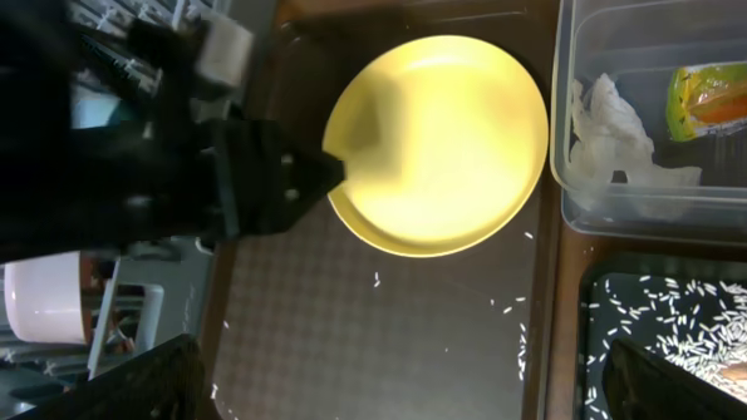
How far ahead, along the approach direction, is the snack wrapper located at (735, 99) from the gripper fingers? About 19.4 cm, forward only.
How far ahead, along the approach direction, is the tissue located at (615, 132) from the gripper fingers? About 20.5 cm, forward only.
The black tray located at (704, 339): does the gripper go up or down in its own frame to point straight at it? It's down.
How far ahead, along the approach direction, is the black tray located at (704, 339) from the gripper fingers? About 12.8 cm, forward only.
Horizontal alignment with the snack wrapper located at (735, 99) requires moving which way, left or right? My answer: right.
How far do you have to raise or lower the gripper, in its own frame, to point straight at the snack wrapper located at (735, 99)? You'd move 3.7 cm up.
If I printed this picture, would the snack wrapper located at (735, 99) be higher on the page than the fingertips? Yes.
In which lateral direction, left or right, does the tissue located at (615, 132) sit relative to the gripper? Right, that's it.
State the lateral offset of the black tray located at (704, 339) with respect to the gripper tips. About 19.0 cm right.
